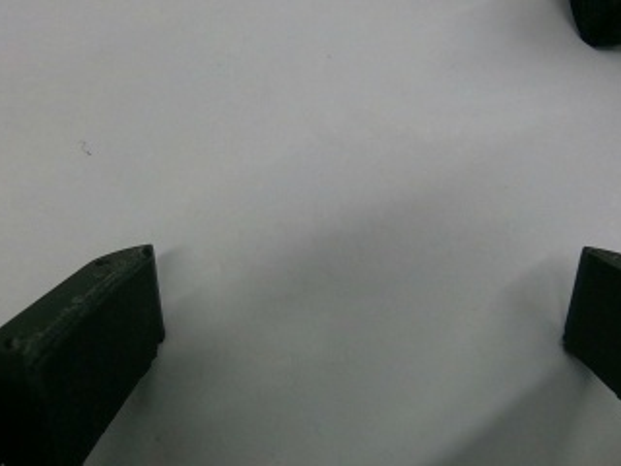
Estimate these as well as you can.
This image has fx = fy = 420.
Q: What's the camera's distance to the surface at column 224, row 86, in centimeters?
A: approximately 13.4 cm
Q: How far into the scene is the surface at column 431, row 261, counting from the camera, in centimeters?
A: approximately 10.7 cm
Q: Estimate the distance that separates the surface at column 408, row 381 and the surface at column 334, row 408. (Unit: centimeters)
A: approximately 1.8 cm
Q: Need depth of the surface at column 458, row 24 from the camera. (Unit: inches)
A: approximately 5.6 in
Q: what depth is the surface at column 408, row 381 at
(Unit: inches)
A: approximately 3.7 in
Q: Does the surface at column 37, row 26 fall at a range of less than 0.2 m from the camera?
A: yes
